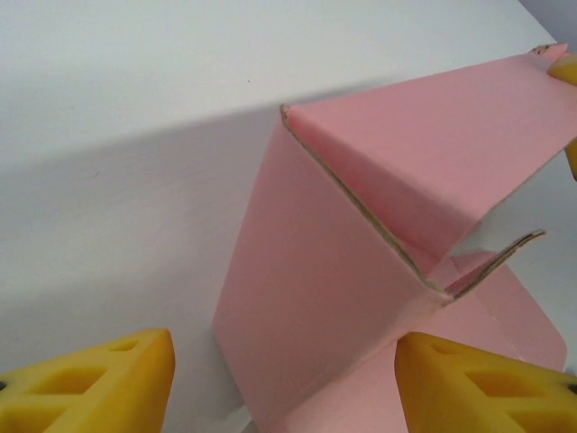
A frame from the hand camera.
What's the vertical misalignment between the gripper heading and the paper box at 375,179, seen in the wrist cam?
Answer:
Estimate: 5.1 cm up.
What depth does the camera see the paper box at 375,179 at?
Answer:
Its depth is about 6.1 cm.
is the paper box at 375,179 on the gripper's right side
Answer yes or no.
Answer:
Yes.
